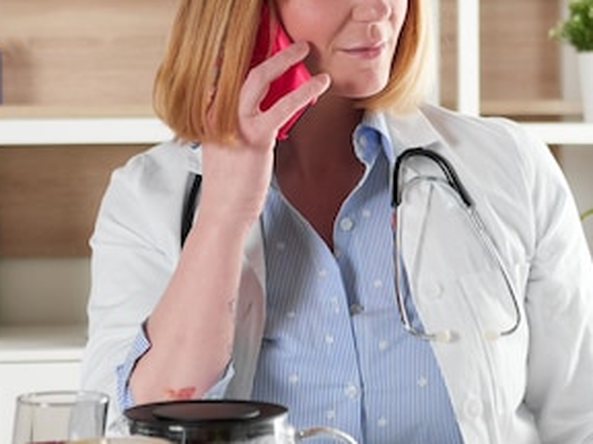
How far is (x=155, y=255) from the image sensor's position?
1.99 m

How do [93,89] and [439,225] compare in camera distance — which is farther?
[93,89]

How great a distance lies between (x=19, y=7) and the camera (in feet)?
11.8

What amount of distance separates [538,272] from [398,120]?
25 cm

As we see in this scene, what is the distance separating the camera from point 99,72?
363 cm

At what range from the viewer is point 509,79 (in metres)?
3.72

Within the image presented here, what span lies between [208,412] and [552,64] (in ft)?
8.28

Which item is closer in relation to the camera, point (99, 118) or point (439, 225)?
point (439, 225)

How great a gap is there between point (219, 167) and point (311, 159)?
0.24 metres

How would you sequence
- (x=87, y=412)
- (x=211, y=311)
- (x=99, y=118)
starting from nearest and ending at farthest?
1. (x=87, y=412)
2. (x=211, y=311)
3. (x=99, y=118)

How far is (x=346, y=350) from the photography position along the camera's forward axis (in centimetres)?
192

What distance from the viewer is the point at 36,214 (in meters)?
3.69

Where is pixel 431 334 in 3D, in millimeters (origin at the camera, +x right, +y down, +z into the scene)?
(152, 126, 1914)

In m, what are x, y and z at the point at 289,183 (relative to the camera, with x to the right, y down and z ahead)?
(-0.01, -0.05, 2.07)

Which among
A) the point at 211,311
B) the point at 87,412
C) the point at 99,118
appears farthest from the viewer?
the point at 99,118

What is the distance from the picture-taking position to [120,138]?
337 cm

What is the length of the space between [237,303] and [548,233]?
39cm

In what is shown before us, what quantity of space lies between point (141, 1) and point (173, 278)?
1.85 metres

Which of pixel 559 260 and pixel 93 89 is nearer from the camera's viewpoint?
pixel 559 260

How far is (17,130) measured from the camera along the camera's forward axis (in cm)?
334

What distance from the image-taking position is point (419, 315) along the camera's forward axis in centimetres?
193

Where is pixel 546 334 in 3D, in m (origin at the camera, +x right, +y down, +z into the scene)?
(0.29, 0.13, 1.99)

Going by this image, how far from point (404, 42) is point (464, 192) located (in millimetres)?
216
